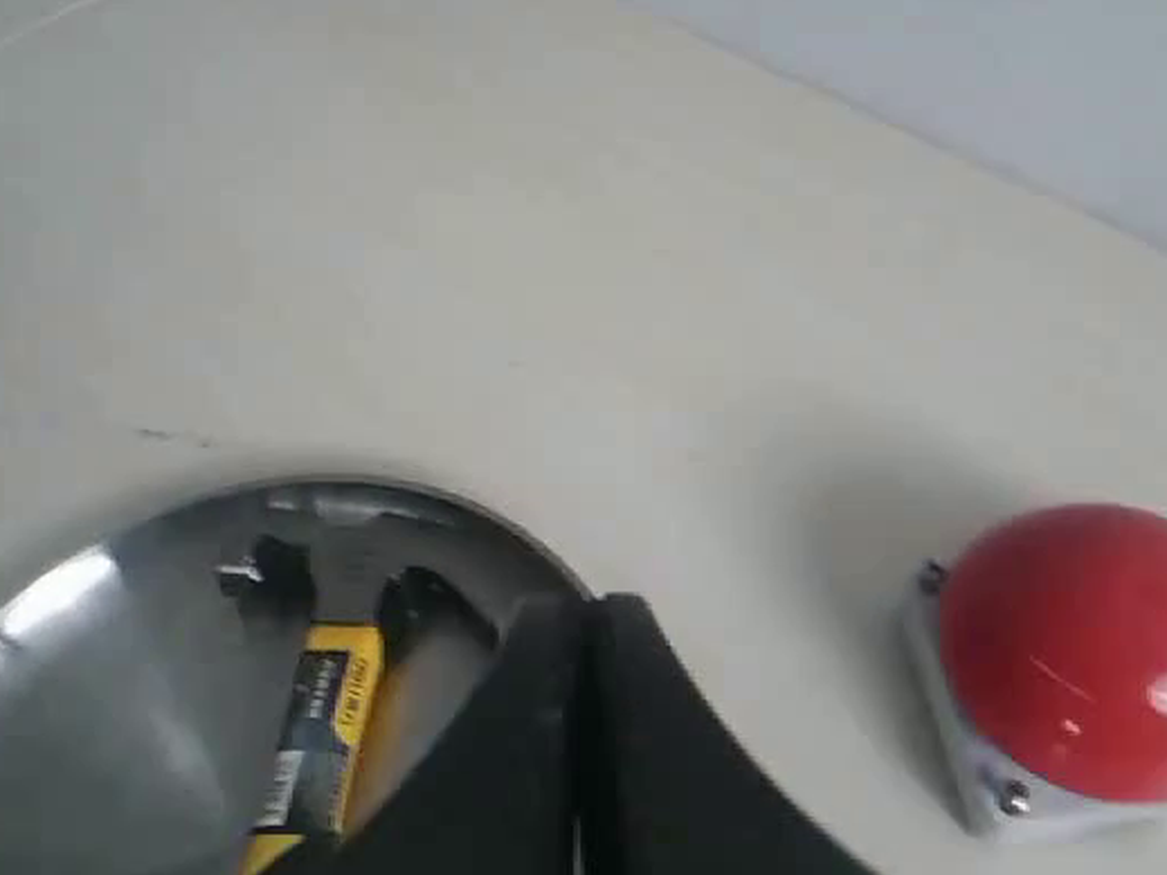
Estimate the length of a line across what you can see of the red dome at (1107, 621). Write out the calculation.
True span ≈ 8.1 cm
Opposite edges: (1107, 504), (1107, 799)
Apparent span = 799 − 504 = 295 px
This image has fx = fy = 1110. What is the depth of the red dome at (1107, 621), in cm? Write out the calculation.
Depth = focal length × true span ÷ apparent span = 1110 × 8.1 ÷ 295 = 30.5 cm
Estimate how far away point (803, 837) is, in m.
0.074
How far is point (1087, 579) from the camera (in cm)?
31.0
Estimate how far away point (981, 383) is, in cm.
43.6
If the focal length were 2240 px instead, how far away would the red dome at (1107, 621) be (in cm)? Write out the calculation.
Depth = focal length × true span ÷ apparent span = 2240 × 8.1 ÷ 295 = 61.5 cm
